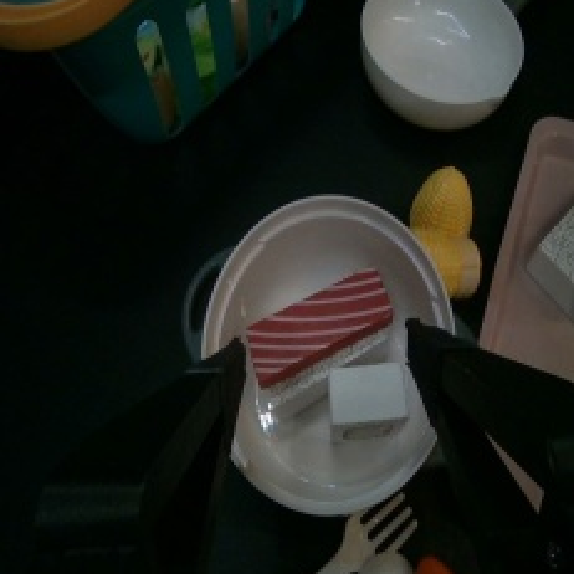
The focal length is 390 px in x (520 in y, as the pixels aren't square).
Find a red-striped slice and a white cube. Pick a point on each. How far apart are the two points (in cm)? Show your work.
Red-striped slice: pixel (319, 321), depth ≈ 19.7 cm
White cube: pixel (369, 401), depth ≈ 17.8 cm
Offset in the image plane ≈ 3.5 cm
Depth offset = 19.7 − 17.8 = 1.9 cm
Total distance = √(offset in the image plane² + depth offset²) = √(3.5² + 1.9²) = 4.0 cm
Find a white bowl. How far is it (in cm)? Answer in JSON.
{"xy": [448, 43], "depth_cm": 29.7}
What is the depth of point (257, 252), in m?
0.194
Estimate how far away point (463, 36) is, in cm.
29.4
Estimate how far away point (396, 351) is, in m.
0.200
